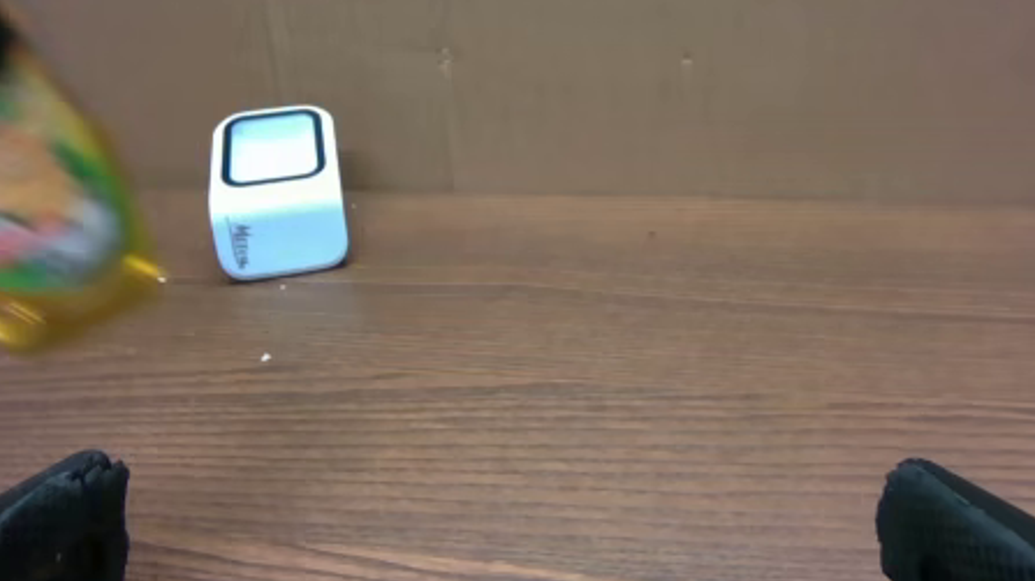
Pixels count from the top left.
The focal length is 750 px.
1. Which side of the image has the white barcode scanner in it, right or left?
Left.
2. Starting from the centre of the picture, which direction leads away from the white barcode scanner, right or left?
Right.
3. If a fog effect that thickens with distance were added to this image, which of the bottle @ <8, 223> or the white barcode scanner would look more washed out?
The white barcode scanner.
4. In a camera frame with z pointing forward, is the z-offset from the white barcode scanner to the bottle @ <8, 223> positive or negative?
Negative.
